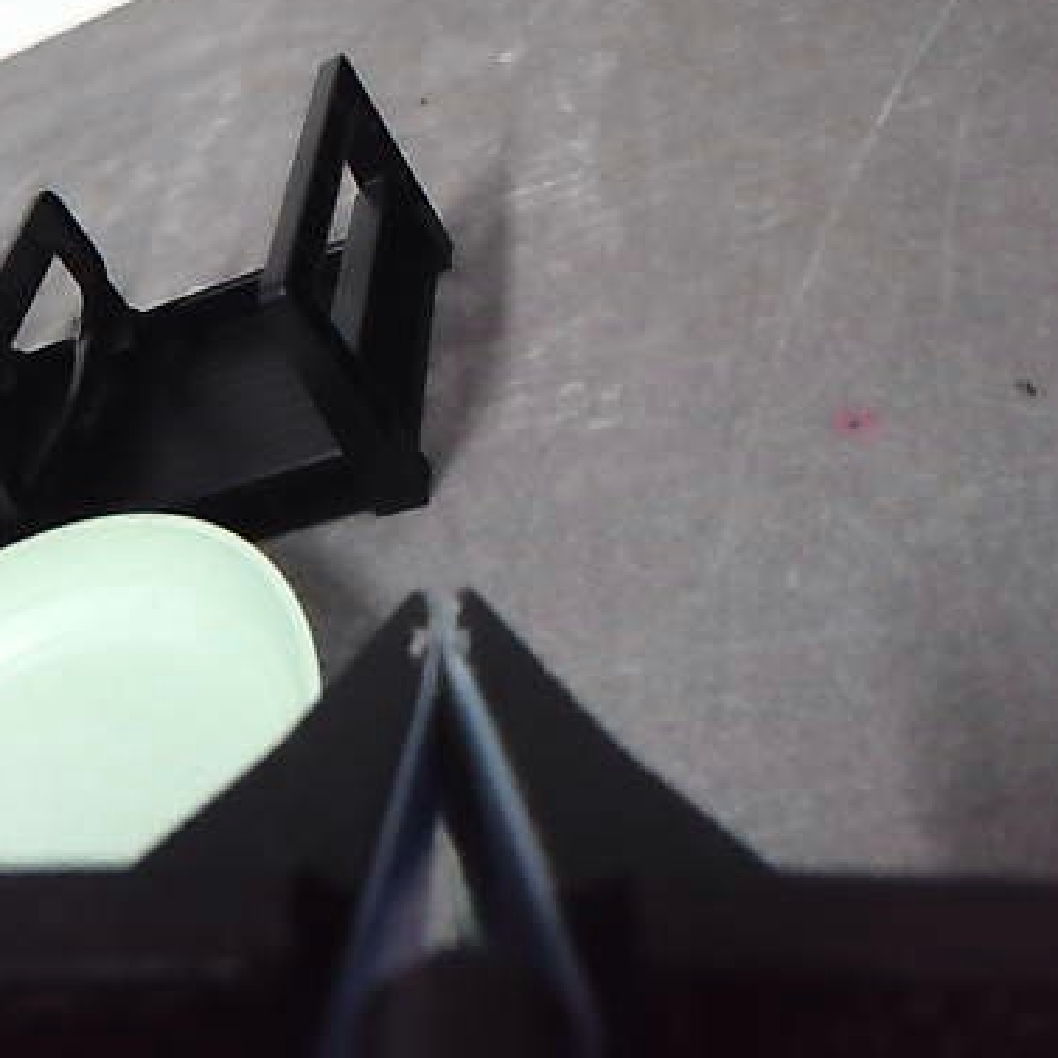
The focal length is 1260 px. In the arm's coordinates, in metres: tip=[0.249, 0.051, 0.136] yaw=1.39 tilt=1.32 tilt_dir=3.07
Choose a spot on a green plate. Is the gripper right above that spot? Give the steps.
Green plate: at (4, 750)
Going straight down, the gripper lands: below the picture
Gap right in the picture ≈ -0.159 m
Gap up in the picture ≈ 0.101 m
Picture right, in the arm's axes = (cos(yaw), sin(yaw)) = (cos(1.39), sin(1.39)) = (0.180, 0.984)
Picture up, in the arm's axes = (-sin(yaw), cos(yaw)) = (-0.984, 0.180)
Move = gap right * picture right + gap up * picture up = -0.159 * (0.180, 0.984) + 0.101 * (-0.984, 0.180) = (-0.128, -0.138) m
New position = tip + move = (0.249, 0.051) + (-0.128, -0.138) = (0.121, -0.087) m
Length of the move = sqrt((-0.128)^2 + (-0.138)^2) = 0.188 m
Lined up (within 0.02 m)? 0.188 >= 0.02, so no
